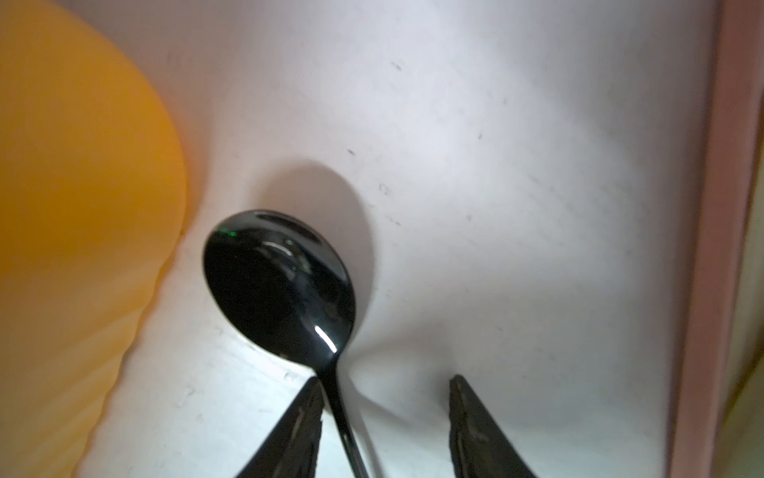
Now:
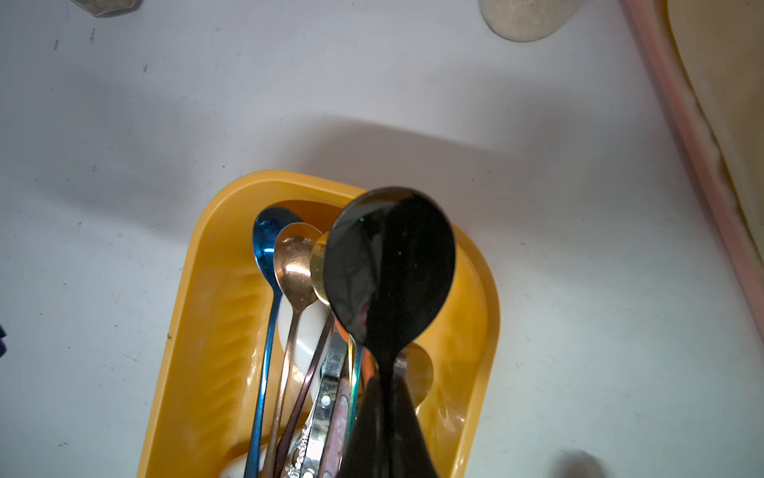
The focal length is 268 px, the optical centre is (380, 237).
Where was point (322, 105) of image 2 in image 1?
out of view
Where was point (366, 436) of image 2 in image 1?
on the gripper
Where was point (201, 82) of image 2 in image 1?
out of view
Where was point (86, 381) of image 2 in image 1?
out of view
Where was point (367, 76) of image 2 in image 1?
out of view
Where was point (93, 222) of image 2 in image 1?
out of view
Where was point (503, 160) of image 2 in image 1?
out of view
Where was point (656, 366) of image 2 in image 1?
[520, 423]
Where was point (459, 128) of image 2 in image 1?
out of view
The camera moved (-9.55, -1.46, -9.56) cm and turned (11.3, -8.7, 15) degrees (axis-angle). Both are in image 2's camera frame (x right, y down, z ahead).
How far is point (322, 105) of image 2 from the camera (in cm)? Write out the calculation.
In image 1: out of view, so can't triangulate
Estimated depth: about 20.1 cm
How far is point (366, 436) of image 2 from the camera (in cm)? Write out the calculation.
In image 1: it moves with the camera, so can't triangulate
Estimated depth: about 6.9 cm
